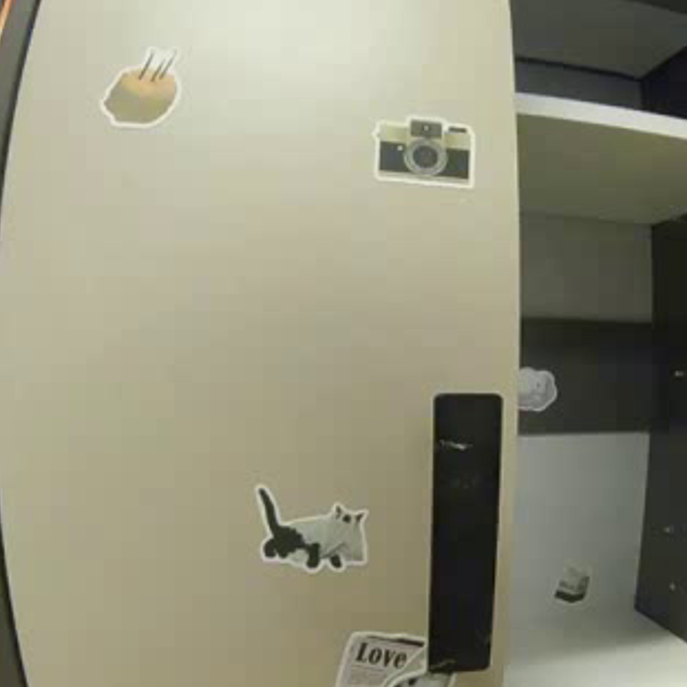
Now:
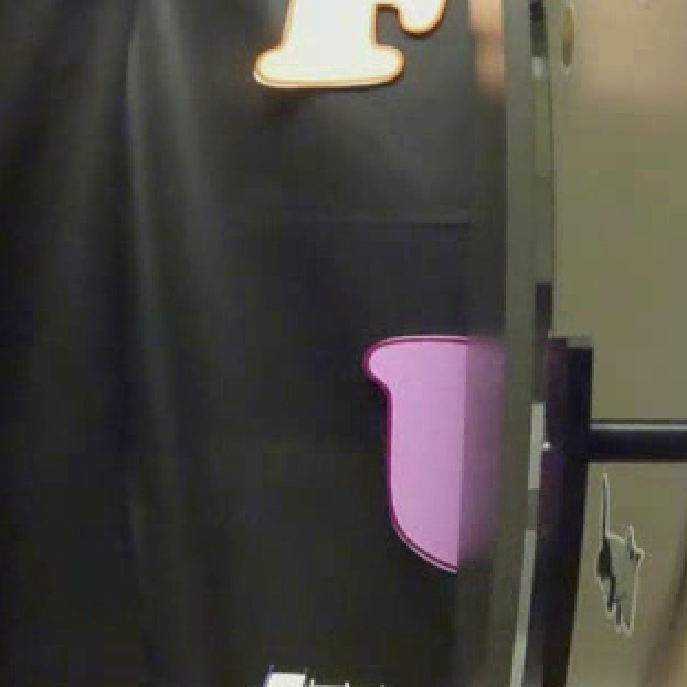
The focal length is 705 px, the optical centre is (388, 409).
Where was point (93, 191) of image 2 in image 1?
out of view
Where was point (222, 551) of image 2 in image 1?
out of view
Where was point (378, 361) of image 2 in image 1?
hidden
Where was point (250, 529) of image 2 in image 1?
out of view
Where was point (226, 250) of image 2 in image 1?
out of view
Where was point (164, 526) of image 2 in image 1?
out of view
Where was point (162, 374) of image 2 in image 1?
out of view
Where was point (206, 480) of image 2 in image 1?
out of view
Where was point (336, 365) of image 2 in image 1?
hidden
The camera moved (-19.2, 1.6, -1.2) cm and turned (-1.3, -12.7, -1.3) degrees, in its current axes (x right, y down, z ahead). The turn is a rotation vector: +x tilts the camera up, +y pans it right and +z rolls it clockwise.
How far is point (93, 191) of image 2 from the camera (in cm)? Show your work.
Same point in image 1: out of view, so can't triangulate
Estimated depth ≈ 72.2 cm
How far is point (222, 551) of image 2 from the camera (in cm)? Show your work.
Same point in image 1: out of view, so can't triangulate
Estimated depth ≈ 83.8 cm
